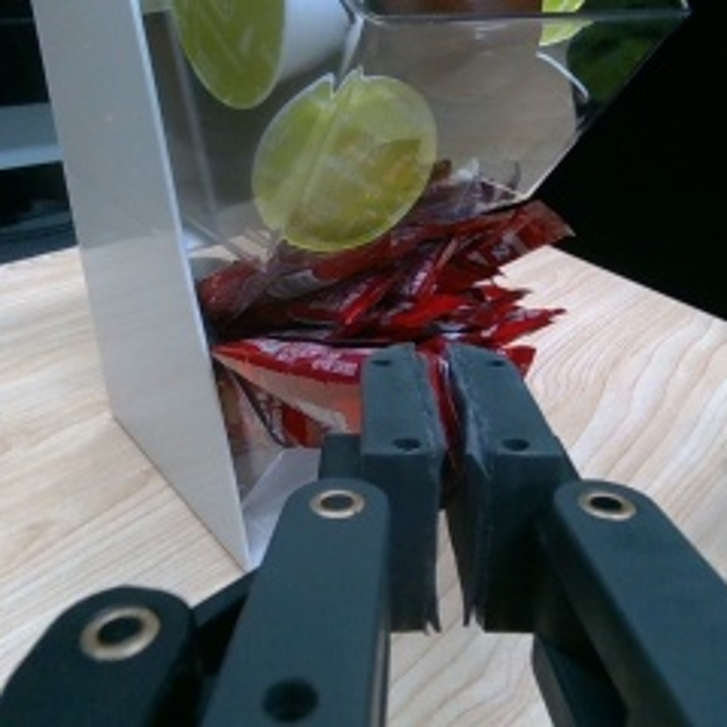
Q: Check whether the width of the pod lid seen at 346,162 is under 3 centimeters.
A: No
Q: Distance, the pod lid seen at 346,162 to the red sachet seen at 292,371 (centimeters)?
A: Approx. 5.6 centimeters
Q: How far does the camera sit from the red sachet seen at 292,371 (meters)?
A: Approx. 0.167 meters
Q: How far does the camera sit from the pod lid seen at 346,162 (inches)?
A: Approx. 6.8 inches
